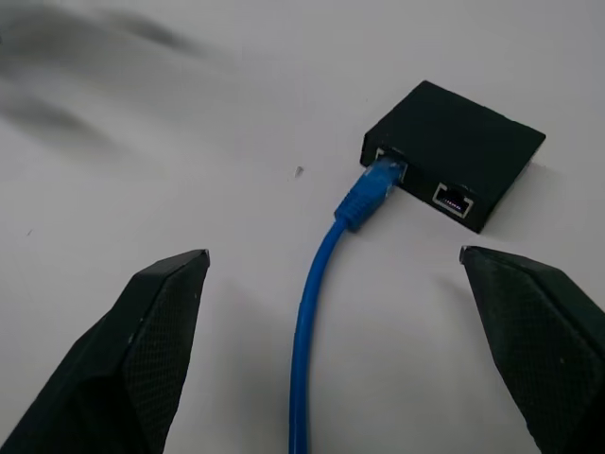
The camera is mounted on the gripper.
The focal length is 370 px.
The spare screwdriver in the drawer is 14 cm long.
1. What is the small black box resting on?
The small black box is resting on a white surface.
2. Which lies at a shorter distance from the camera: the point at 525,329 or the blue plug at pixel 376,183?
The point at 525,329
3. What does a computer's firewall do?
A firewall filters network traffic to block unwanted connections.
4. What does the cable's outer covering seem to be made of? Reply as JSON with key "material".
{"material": "plastic"}
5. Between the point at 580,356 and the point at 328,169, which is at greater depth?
The point at 328,169
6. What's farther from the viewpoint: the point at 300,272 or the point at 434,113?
The point at 434,113
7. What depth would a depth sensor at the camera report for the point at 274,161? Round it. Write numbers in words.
Seventeen centimetres
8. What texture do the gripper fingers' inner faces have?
A fine, grid-like texture
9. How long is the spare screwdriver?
The spare screwdriver is 14 cm long.
